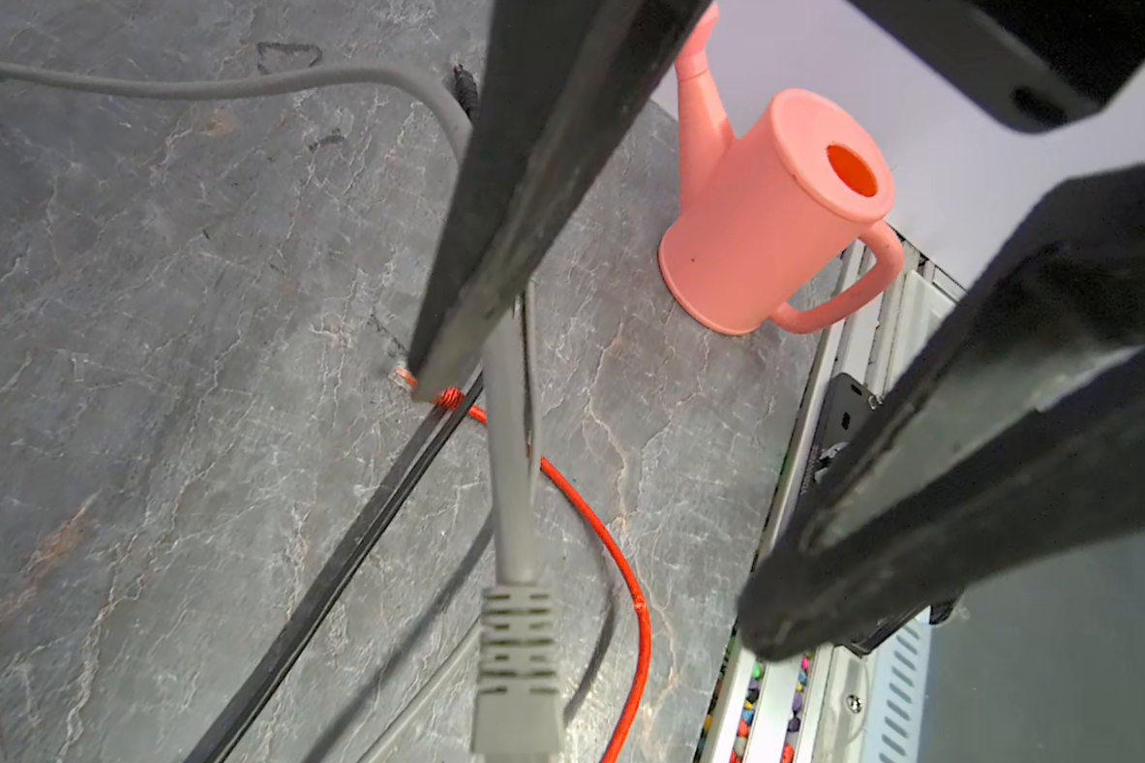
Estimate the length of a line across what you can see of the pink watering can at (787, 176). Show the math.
True size ≈ 13.0 cm
Edges: (680, 167), (895, 186)
Size in the image = √((895 - 680)² + (186 - 167)²) = 216 px
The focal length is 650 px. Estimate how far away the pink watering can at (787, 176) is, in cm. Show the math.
Depth = focal length × true size / size in the image = 650 × 13.0 / 216 = 39.1 cm
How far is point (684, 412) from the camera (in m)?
0.426
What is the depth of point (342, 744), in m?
0.276
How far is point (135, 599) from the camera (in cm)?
26.8
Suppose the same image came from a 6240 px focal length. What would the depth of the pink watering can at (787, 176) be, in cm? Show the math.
Depth = focal length × true size / size in the image = 6240 × 13.0 / 216 = 375.6 cm
